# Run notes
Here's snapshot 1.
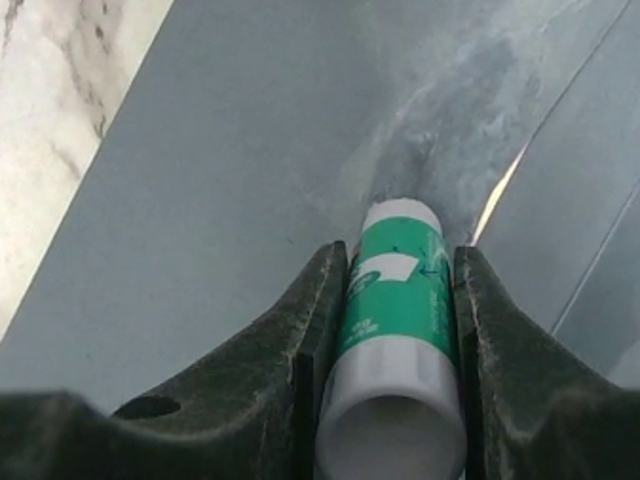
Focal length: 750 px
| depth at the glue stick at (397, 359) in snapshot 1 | 10.6 centimetres |
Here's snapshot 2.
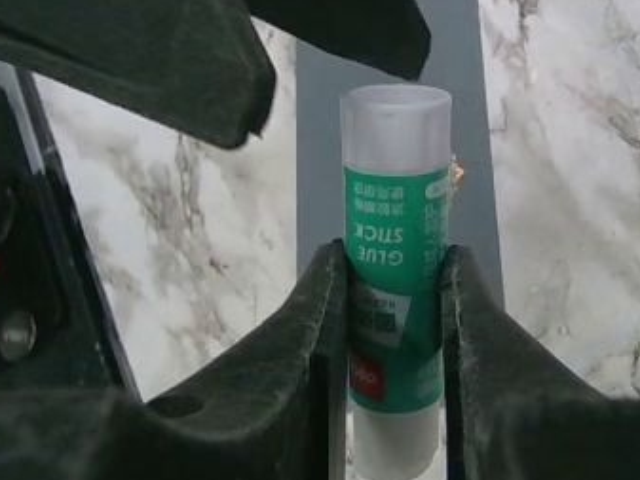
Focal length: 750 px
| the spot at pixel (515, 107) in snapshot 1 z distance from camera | 15.8 centimetres |
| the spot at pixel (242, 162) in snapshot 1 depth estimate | 17.2 centimetres |
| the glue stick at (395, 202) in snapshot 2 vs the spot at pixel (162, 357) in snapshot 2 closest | the glue stick at (395, 202) in snapshot 2 |
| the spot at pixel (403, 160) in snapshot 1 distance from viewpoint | 16.4 centimetres |
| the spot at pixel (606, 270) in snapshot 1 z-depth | 16.1 centimetres |
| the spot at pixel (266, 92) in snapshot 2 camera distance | 9.5 centimetres |
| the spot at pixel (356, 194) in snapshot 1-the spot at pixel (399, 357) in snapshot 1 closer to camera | the spot at pixel (399, 357) in snapshot 1 |
